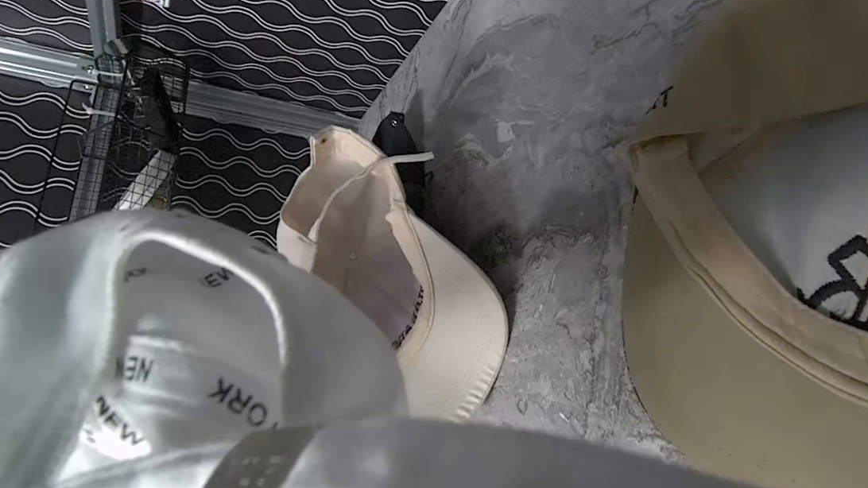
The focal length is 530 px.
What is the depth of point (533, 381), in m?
0.436
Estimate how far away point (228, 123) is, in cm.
95.3
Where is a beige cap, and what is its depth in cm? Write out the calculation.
Position in the image: (350, 228)
Opposite edges: (311, 148), (495, 378)
Span in pixels = √((495 - 311)² + (378 - 148)²) = 295 px
Actual span ≈ 27.5 cm
Distance from the camera = focal length × actual span / span in pixels = 530 × 27.5 / 295 = 49.4 cm
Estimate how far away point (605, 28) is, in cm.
41.3
